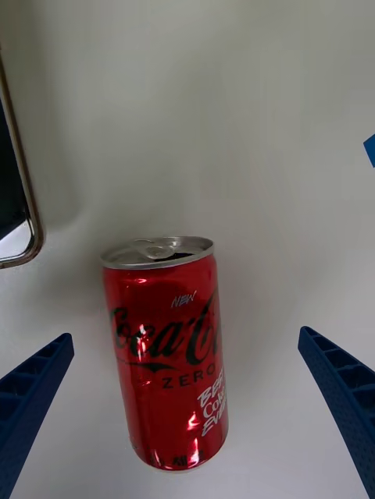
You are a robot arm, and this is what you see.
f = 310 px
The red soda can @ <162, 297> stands 53 millimeters high.
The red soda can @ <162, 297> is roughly 48 millimeters across.
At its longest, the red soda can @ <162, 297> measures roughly 112 millimeters.
